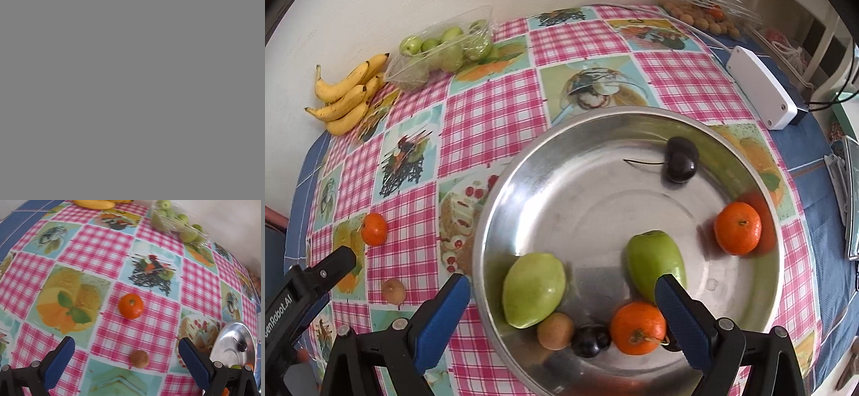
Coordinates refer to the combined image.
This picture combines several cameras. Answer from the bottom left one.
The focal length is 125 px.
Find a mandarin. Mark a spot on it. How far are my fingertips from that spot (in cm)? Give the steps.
Where the fingertips would meet: at (125, 333), depth ≈ 13.1 cm
Mandarin: at (131, 306), depth ≈ 16.8 cm
Forward = object depth - fingertip depth = 16.8 - 13.1 = 3.7 cm
Right of the fingertips ≈ 0.8 cm
Down from the fingertips ≈ -2.7 cm
Total distance = √(forward² + right² + down²) = √(3.7² + 0.8² + (-2.7)²) = 4.6 cm
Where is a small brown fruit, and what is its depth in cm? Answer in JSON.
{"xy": [140, 358], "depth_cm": 15.1}
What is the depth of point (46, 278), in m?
0.190
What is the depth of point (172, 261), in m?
0.253
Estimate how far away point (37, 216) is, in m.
0.255
